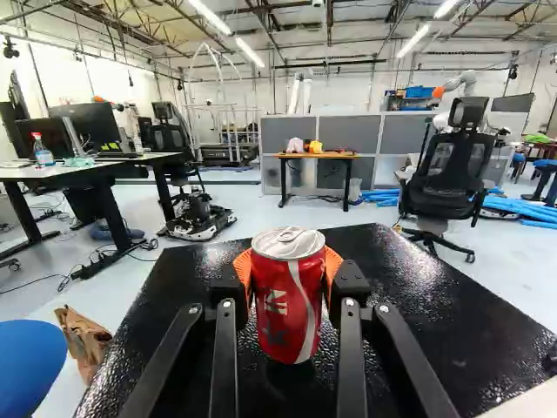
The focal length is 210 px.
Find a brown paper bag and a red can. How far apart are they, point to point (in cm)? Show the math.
Brown paper bag: at (83, 340), depth: about 78.7 cm
Red can: at (283, 308), depth: about 15.3 cm
Difference across the image: about 89.2 cm
Depth difference = 78.7 - 15.3 = 63.4 cm
Total distance = sqrt(difference across the image^2 + depth difference^2) = sqrt(89.2^2 + 63.4^2) = 109.4 cm
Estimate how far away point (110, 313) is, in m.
1.252
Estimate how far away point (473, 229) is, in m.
2.254
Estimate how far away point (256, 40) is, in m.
6.432
